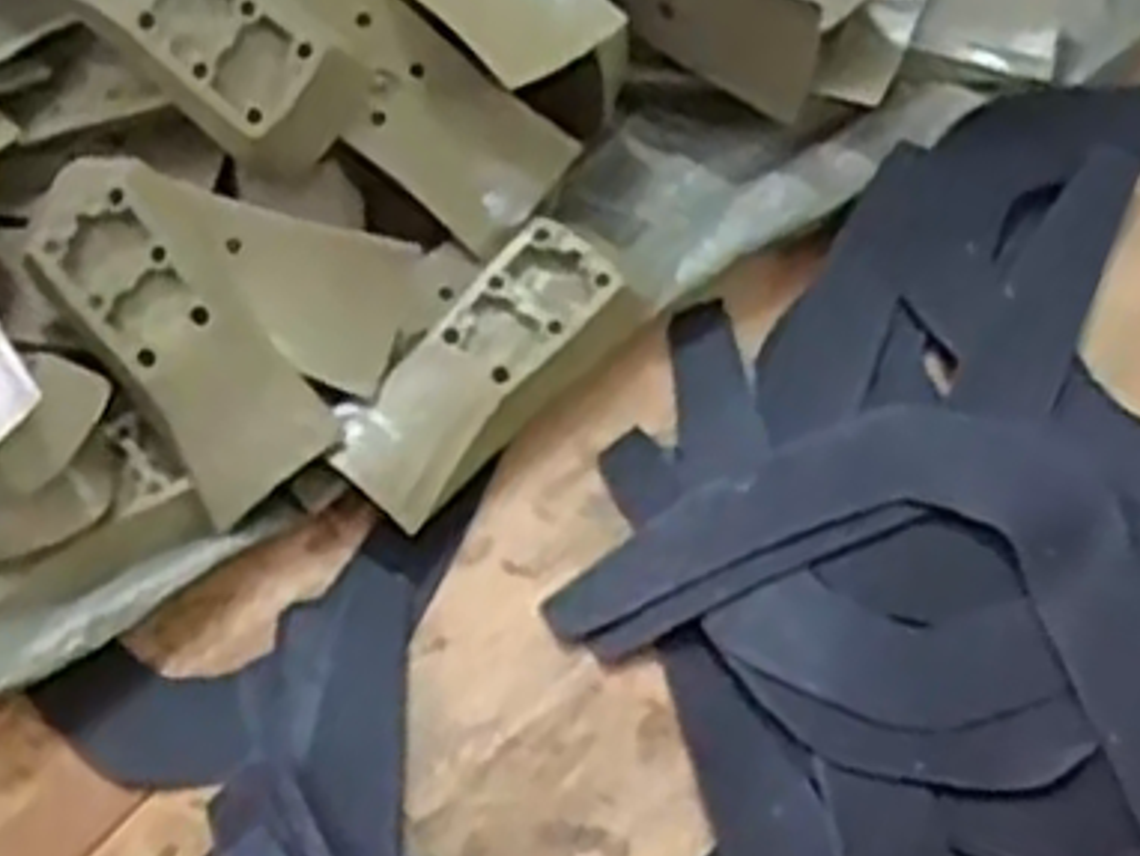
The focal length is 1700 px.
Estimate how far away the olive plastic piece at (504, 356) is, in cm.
47.1
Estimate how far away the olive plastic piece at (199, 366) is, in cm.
46.7
